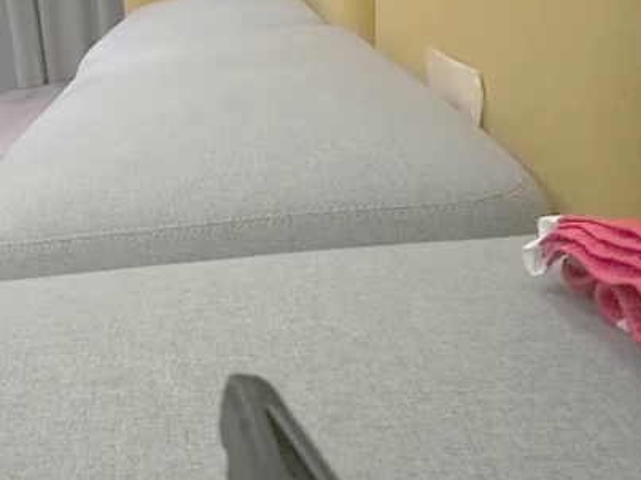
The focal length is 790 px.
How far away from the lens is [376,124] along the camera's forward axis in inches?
33.98

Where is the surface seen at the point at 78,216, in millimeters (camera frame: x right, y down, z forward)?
(-213, -25, 699)

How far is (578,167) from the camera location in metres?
0.77

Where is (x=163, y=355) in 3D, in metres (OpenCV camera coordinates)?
(-0.069, 0.052, 0.357)

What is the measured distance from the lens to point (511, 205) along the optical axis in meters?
0.74

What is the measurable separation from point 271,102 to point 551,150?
11.87 inches

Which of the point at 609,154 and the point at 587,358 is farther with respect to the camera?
the point at 609,154

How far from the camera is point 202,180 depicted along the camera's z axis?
0.74 meters

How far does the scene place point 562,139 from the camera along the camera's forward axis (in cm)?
79.6

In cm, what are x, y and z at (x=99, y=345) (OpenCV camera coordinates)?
(-10.3, 5.0, 36.7)

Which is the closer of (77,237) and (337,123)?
(77,237)

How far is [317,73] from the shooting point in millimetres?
1131

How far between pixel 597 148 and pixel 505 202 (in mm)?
77

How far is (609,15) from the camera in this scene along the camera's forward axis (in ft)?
2.35

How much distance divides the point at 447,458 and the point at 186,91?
0.85 meters

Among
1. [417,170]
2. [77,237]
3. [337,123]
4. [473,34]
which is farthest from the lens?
[473,34]

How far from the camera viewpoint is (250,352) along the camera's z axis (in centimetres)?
36.1

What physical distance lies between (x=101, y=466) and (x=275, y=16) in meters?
1.76

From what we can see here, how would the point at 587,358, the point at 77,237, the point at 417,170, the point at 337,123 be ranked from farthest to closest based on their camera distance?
the point at 337,123 → the point at 417,170 → the point at 77,237 → the point at 587,358

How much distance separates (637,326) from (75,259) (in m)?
0.46

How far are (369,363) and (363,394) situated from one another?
0.03m

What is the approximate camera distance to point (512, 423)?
317mm
